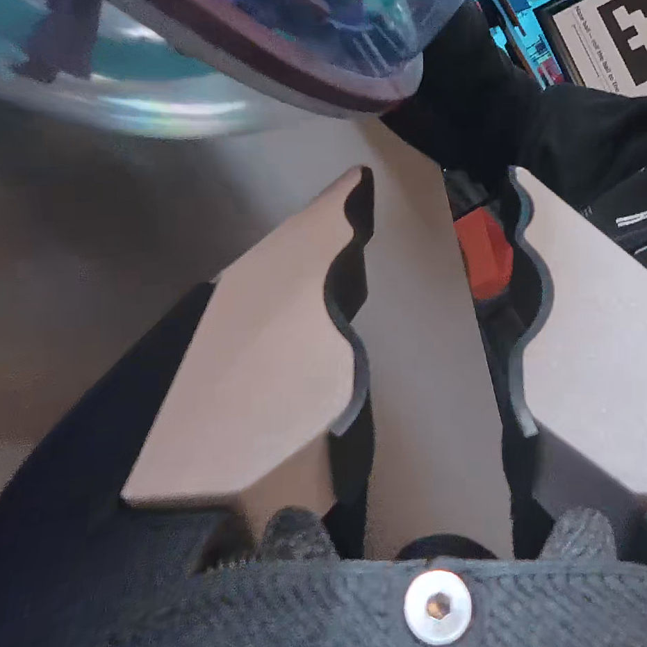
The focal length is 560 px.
Check whether the distance from the camera to the spot at (148,443) exceeds 5.3cm.
yes

Estimate how far from the lens the spot at (91,183) is. (in cm)
16.1

Say how far the spot at (23,119) is from the spot at (57,35). (in cm)
6.2

How far back from the lens is the spot at (337,451) (cm)?
7.5

distance from the spot at (64,351) to the spot at (263,539) (cm)?
8.4

How far is the spot at (337,451) to the spot at (91,183) (cm)?
11.9

